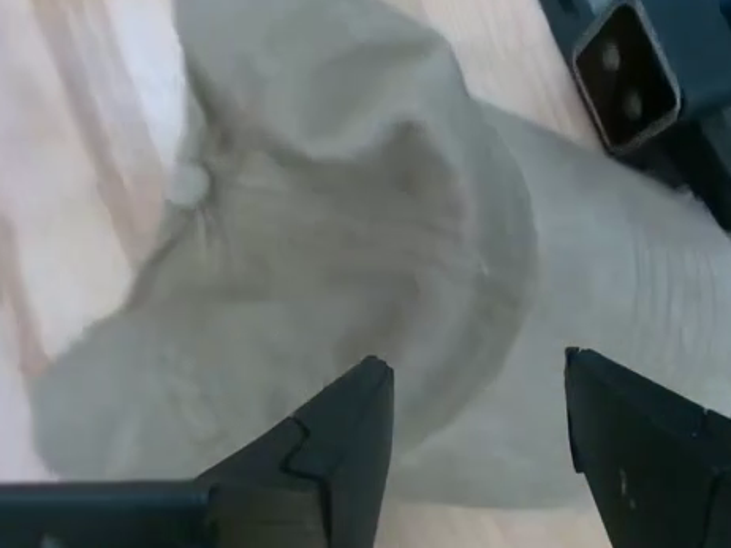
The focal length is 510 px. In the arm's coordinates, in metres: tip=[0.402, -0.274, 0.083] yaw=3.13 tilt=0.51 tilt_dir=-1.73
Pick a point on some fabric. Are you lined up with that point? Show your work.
Fabric: at (409, 232)
Where the gripper would land: (461, 363)
Offset right in the image ≈ -0.013 m
Offset up in the image ≈ 0.038 m
Image right, in the arm's axes = (cos(yaw), sin(yaw)) = (cos(3.13), sin(3.13)) = (-1.000, 0.012)
Image up, in the arm's axes = (-sin(yaw), cos(yaw)) = (-0.012, -1.000)
Move = offset right × image right + offset up × image up = -0.013 × (-1.000, 0.012) + 0.038 × (-0.012, -1.000) = (0.013, -0.038) m
Target = tip + move = (0.402, -0.274) + (0.013, -0.038) = (0.415, -0.312) m
Distance to move = √(0.013² + (-0.038)²) = 0.040 m
Lined up (within 0.02 m)? 0.040 ≥ 0.02, so no
